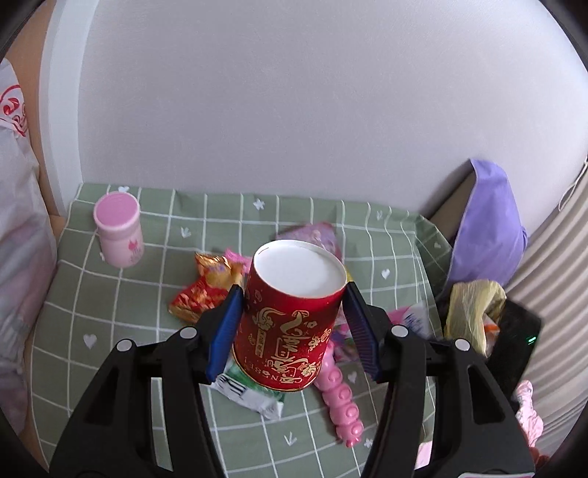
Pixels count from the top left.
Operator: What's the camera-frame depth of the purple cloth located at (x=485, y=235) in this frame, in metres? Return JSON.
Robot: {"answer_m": 0.350}
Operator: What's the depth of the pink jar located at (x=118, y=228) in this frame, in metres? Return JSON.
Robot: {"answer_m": 0.165}
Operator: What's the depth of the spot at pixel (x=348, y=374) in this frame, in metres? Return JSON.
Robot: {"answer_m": 0.240}
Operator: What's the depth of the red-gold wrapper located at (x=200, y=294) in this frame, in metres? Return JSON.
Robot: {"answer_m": 0.206}
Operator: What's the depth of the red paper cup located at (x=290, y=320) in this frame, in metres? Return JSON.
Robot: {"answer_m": 0.097}
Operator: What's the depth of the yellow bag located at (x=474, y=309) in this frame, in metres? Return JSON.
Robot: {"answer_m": 0.277}
